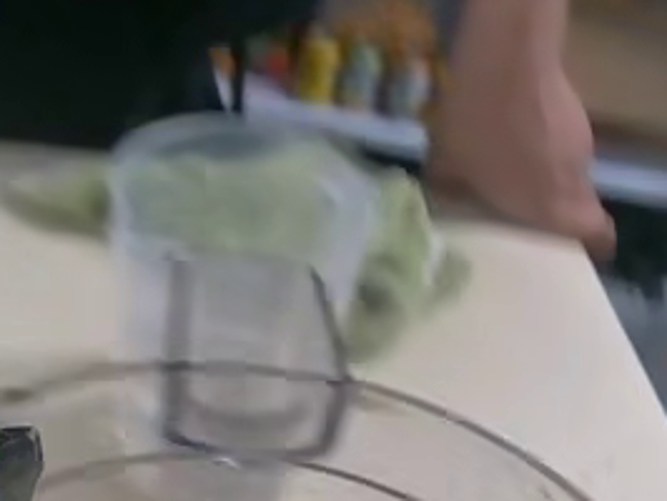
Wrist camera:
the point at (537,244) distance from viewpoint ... 0.57 meters
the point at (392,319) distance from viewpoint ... 0.45 meters
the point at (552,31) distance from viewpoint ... 0.57 meters
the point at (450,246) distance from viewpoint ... 0.53 meters
